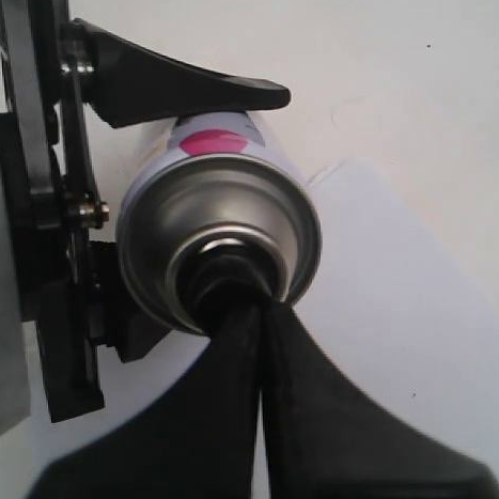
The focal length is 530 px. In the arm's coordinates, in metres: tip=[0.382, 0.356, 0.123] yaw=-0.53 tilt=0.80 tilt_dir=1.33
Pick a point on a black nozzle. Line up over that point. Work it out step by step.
Black nozzle: pixel (216, 274)
Where the gripper would land: (332, 411)
Offset right in the picture ≈ -0.013 m
Offset up in the picture ≈ 0.024 m
Picture right, in the arm's axes = (cos(yaw), sin(yaw)) = (cos(-0.53), sin(-0.53)) = (0.863, -0.506)
Picture up, in the arm's axes = (-sin(yaw), cos(yaw)) = (0.506, 0.863)
Move = offset right × picture right + offset up × picture up = -0.013 × (0.863, -0.506) + 0.024 × (0.506, 0.863) = (0.001, 0.027) m
Target = tip + move = (0.382, 0.356) + (0.001, 0.027) = (0.383, 0.383) m
Length of the move = √(0.001² + 0.027²) = 0.027 m
Lined up before moving (within 0.02 m)? 0.027 ≥ 0.02, so no
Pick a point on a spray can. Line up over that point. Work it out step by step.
Spray can: pixel (222, 220)
Where the gripper would land: (332, 411)
Offset right in the picture ≈ -0.013 m
Offset up in the picture ≈ 0.040 m
Picture right, in the arm's axes = (cos(yaw), sin(yaw)) = (cos(-0.53), sin(-0.53)) = (0.863, -0.506)
Picture up, in the arm's axes = (-sin(yaw), cos(yaw)) = (0.506, 0.863)
Move = offset right × picture right + offset up × picture up = -0.013 × (0.863, -0.506) + 0.040 × (0.506, 0.863) = (0.009, 0.041) m
Target = tip + move = (0.382, 0.356) + (0.009, 0.041) = (0.391, 0.397) m
Length of the move = √(0.009² + 0.041²) = 0.042 m
Lined up before moving (within 0.02 m)? 0.042 ≥ 0.02, so no
